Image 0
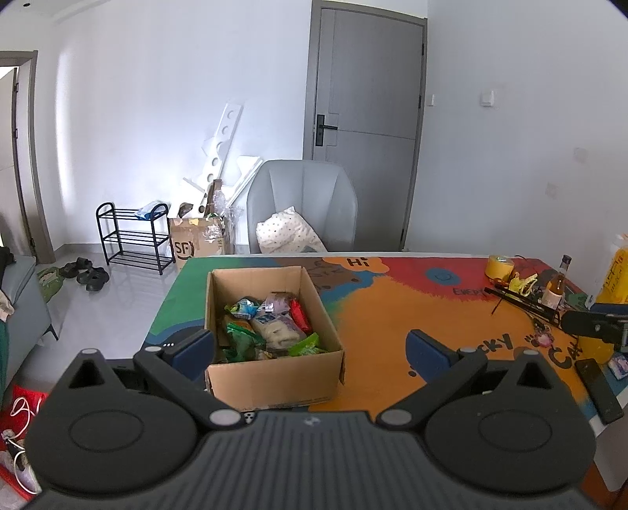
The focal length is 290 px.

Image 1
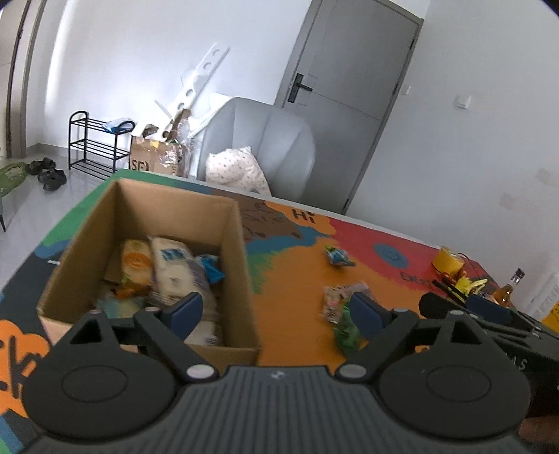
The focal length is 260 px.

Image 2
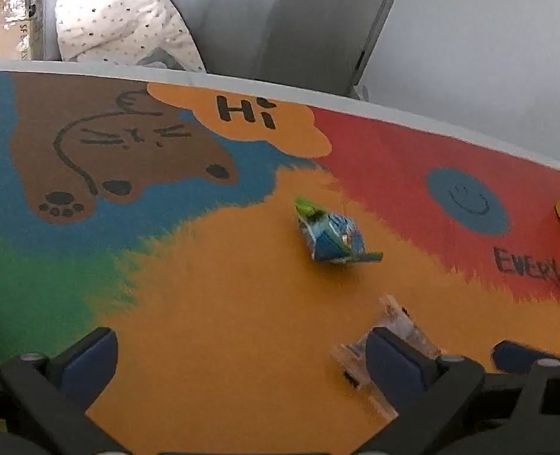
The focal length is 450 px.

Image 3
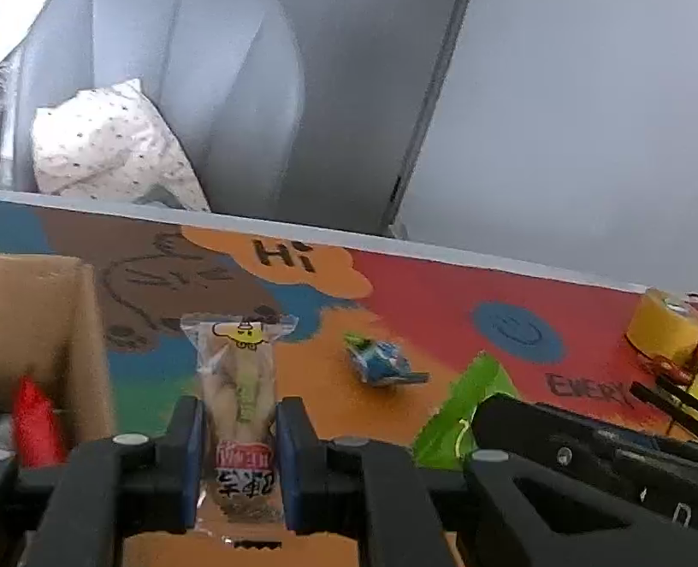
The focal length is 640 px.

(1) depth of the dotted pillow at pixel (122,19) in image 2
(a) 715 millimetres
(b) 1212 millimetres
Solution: (a) 715 millimetres
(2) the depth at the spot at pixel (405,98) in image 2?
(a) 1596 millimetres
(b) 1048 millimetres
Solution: (a) 1596 millimetres
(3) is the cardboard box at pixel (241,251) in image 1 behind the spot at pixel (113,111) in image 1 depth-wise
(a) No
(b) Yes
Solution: (a) No
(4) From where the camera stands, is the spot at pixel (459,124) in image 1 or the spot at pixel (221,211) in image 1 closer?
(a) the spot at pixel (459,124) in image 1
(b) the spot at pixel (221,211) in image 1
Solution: (b) the spot at pixel (221,211) in image 1
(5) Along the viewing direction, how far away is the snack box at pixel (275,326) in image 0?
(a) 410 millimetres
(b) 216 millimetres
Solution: (a) 410 millimetres
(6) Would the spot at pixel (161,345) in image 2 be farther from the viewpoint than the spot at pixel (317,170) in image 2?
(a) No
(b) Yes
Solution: (a) No
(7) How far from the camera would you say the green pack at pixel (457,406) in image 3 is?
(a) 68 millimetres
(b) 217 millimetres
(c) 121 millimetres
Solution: (b) 217 millimetres
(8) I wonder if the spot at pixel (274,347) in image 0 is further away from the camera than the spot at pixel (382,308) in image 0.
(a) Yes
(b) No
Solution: (b) No
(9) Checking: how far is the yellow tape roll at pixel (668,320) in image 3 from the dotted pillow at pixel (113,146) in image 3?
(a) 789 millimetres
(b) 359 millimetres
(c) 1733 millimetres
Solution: (a) 789 millimetres
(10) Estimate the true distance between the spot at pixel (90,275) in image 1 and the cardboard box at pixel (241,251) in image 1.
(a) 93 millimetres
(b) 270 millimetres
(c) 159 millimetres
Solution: (c) 159 millimetres
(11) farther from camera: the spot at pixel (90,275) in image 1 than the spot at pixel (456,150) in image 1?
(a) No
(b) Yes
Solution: (a) No
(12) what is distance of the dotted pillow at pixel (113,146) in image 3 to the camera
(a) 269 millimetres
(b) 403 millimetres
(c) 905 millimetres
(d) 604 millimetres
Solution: (c) 905 millimetres
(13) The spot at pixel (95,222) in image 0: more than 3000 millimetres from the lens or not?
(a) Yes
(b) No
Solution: (b) No
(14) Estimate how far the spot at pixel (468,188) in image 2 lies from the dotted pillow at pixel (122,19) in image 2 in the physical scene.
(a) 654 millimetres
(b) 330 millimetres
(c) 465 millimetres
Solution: (a) 654 millimetres
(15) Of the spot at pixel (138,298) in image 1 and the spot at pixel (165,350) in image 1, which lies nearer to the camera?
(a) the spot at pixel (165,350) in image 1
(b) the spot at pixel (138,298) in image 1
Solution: (a) the spot at pixel (165,350) in image 1
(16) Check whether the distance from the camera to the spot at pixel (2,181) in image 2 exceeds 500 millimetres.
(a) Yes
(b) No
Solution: (b) No
